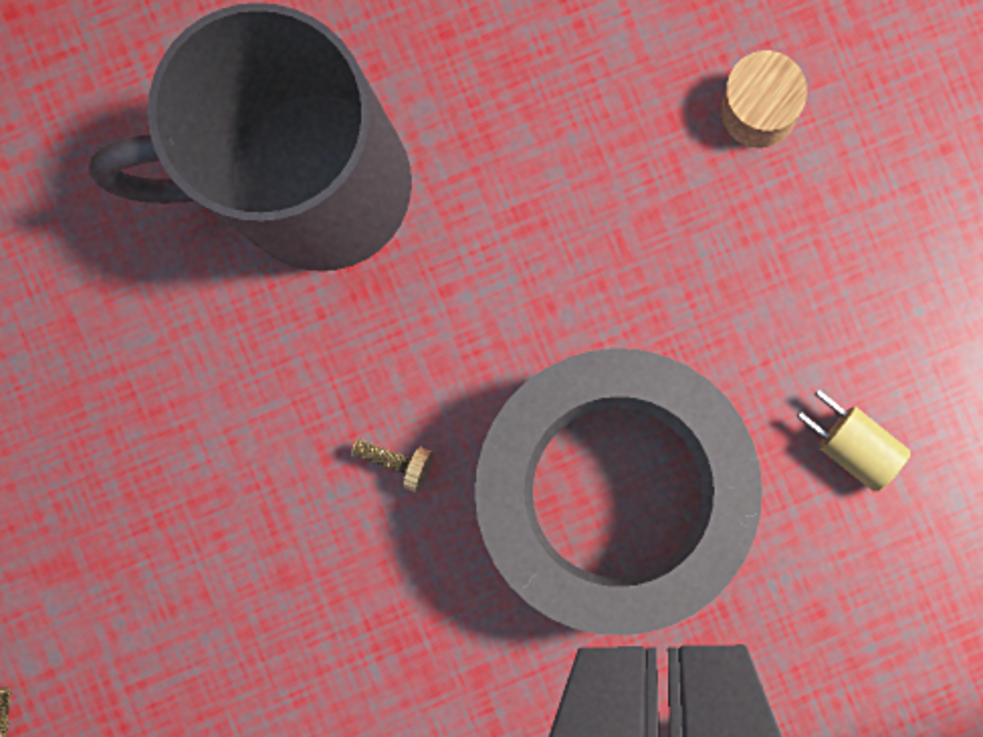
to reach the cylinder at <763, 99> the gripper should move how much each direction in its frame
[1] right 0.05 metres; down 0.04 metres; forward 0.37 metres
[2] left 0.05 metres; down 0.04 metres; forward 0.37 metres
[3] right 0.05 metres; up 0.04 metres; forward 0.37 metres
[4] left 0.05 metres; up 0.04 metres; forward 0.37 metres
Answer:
[3] right 0.05 metres; up 0.04 metres; forward 0.37 metres
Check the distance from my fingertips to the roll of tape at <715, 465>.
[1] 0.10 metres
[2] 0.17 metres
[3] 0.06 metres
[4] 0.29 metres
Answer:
[4] 0.29 metres
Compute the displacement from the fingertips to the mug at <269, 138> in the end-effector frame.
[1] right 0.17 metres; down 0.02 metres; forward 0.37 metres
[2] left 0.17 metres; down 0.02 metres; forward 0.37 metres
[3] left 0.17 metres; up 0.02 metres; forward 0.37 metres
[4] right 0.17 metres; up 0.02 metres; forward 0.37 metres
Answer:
[3] left 0.17 metres; up 0.02 metres; forward 0.37 metres
